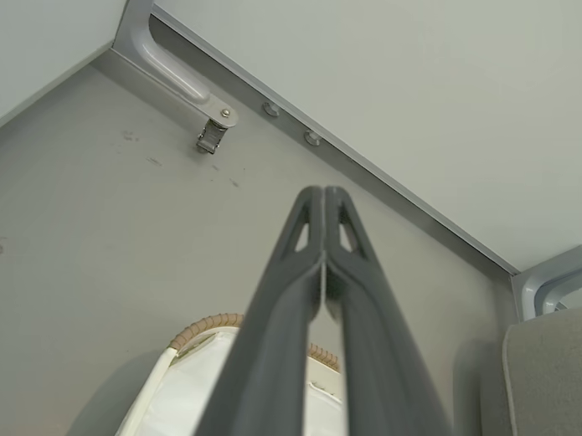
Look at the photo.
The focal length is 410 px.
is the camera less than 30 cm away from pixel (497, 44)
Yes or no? no
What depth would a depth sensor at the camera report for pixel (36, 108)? 54.7 cm
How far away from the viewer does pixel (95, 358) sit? 46.2 cm
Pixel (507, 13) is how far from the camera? 52.4 cm
